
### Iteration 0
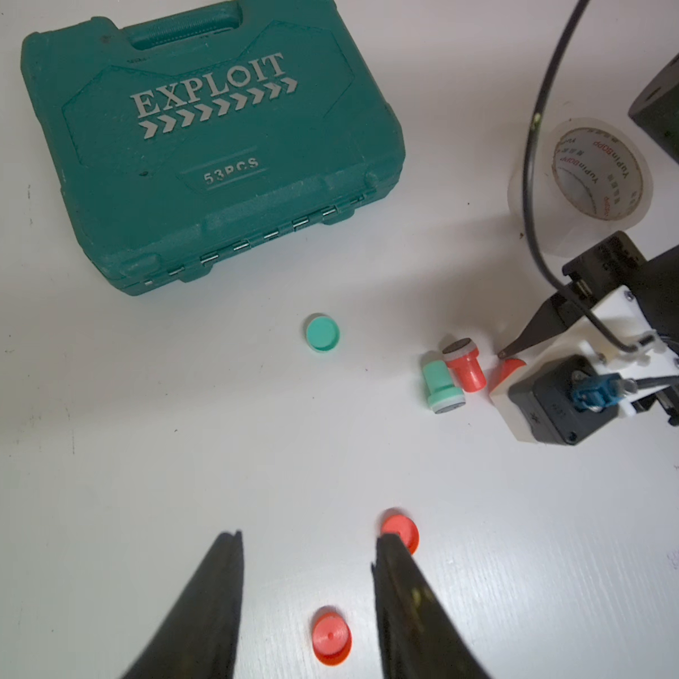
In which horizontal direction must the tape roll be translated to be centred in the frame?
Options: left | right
left
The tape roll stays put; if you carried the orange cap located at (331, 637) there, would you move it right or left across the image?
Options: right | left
right
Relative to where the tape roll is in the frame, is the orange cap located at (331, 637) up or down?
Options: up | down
down

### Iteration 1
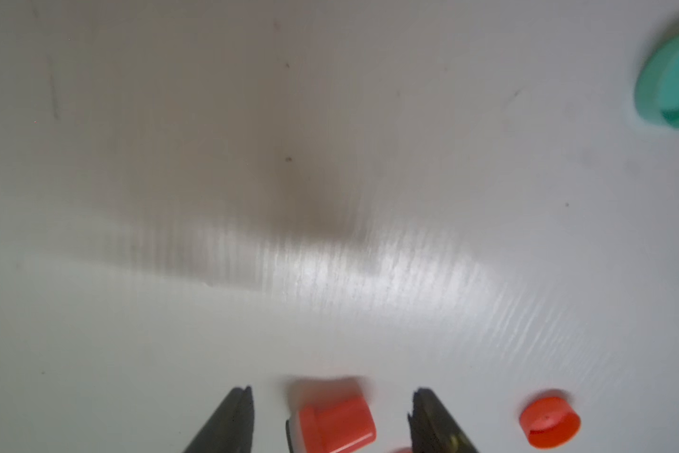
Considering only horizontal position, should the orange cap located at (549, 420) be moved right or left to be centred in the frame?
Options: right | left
left
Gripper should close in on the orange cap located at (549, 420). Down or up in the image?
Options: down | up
down
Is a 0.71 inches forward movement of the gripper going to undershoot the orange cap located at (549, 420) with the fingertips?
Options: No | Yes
Yes
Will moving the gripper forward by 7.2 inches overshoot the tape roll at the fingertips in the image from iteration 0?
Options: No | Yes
No
